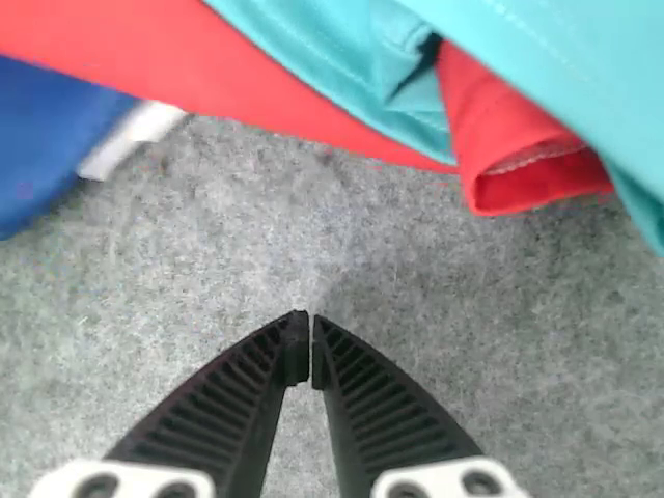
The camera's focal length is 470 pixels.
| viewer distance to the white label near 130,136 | 15.2 centimeters. |
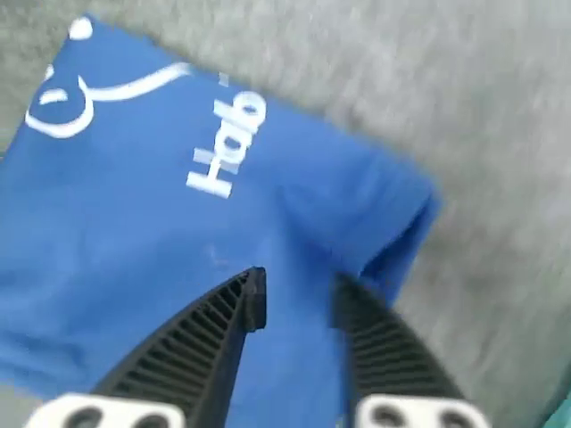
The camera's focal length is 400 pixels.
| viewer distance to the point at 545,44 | 21.0 centimeters. |
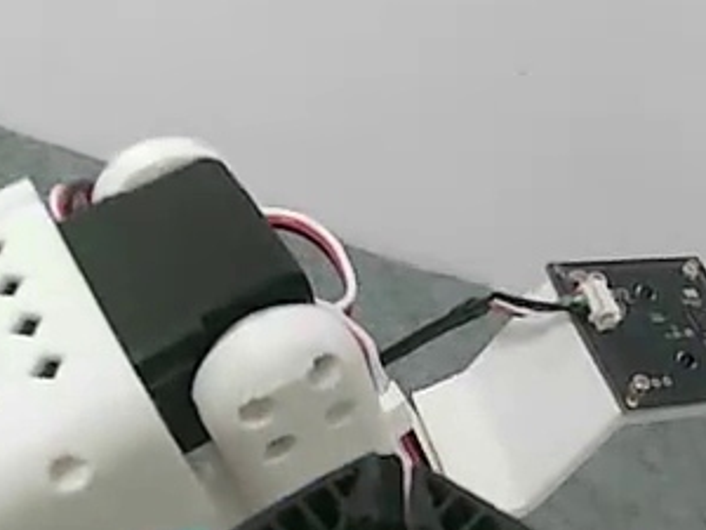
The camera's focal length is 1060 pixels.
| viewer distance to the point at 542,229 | 60.3 centimeters. |
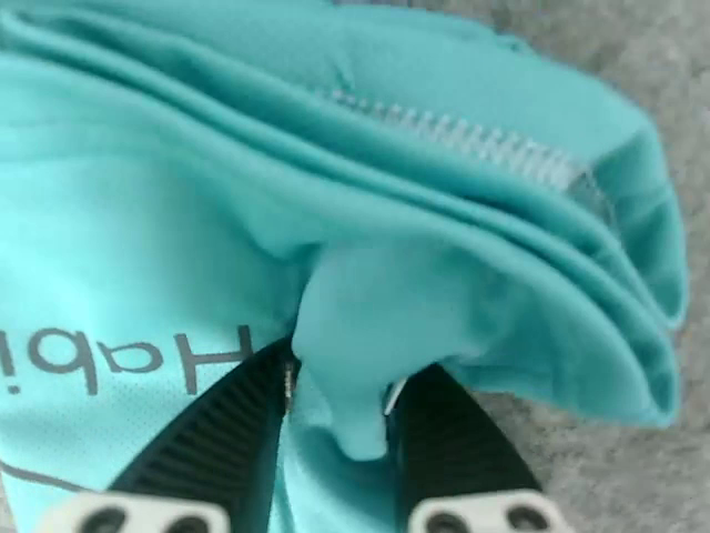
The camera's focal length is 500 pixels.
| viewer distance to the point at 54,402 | 12.7 centimeters. |
